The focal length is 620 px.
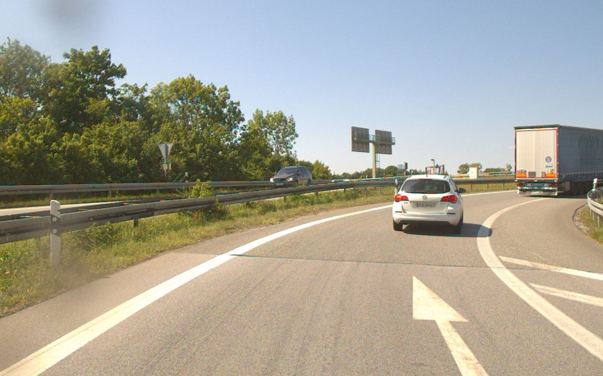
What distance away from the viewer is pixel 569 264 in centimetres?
1114

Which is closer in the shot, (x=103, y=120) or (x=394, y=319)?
(x=394, y=319)

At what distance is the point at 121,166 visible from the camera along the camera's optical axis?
3279 cm

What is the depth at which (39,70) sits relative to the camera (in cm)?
3849

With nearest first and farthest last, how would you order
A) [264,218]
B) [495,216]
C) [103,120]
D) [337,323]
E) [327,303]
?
[337,323]
[327,303]
[264,218]
[495,216]
[103,120]

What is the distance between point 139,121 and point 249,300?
123 feet

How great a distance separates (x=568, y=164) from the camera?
36765 millimetres

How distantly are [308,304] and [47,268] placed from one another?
12.4ft

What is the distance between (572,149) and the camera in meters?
37.4

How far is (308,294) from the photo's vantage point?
779 cm

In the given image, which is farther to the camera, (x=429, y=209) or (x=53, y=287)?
(x=429, y=209)

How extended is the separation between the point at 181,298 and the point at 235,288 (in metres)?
0.86

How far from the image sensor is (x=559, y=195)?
122ft

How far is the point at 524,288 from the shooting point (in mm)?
8689

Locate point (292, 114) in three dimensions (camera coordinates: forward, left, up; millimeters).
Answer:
(61320, 896, 6979)

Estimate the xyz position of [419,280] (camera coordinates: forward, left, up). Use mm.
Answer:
(9042, -1713, -1278)

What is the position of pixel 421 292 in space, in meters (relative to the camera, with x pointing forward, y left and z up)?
(8.15, -1.57, -1.30)

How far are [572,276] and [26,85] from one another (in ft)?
108

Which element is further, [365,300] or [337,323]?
[365,300]

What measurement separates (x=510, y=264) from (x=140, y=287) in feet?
21.7

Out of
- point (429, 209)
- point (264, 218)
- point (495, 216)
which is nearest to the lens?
point (429, 209)

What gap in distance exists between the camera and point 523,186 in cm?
3673

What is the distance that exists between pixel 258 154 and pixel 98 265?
40.3 meters
